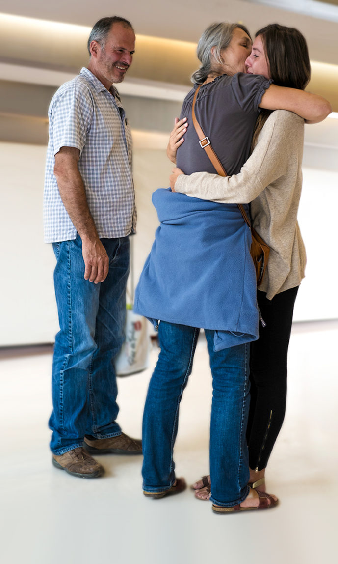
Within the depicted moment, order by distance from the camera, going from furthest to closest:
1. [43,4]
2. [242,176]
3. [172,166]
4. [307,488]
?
1. [172,166]
2. [43,4]
3. [307,488]
4. [242,176]

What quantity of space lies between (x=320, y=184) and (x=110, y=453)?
17.1 ft

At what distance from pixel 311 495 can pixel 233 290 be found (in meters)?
0.86

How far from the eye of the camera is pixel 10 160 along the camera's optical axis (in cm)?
474

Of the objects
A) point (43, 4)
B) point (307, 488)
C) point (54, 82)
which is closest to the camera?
point (307, 488)

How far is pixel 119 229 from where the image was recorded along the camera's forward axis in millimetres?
2148

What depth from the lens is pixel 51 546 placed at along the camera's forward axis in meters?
1.60

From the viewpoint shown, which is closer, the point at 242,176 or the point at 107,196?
the point at 242,176

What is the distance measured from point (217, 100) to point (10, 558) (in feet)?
4.72

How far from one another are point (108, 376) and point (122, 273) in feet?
1.45

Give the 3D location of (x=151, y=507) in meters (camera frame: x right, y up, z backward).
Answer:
(-0.06, -0.75, -1.84)

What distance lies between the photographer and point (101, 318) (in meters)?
2.27

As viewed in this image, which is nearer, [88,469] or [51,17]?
[88,469]

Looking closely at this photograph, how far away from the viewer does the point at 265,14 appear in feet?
11.2

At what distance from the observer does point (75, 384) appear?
2.10 m

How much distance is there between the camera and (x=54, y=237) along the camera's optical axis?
208 cm

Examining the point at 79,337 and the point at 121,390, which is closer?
the point at 79,337

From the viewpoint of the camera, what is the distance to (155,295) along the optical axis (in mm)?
1755

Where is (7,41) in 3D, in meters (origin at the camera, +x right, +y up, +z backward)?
(-1.13, 1.68, -3.79)

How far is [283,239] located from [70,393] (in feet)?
3.28

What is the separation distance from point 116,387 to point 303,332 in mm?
3842

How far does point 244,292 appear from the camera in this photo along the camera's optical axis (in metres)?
1.63

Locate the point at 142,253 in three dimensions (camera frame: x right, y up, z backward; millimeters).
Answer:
(-258, 276, -5332)
